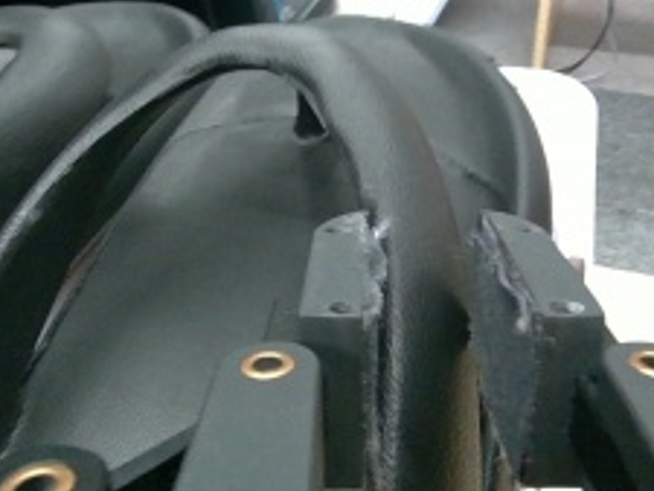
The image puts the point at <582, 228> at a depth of 17.7 cm.
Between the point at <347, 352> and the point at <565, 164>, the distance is 14.3 cm.
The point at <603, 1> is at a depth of 170.8 cm.
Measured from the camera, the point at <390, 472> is 8.2 cm away.
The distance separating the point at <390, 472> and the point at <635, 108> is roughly 155.8 cm.
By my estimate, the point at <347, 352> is 7.5 cm from the camera.
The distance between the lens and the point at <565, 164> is 19.3 cm.
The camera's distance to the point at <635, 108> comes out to 142.2 cm.
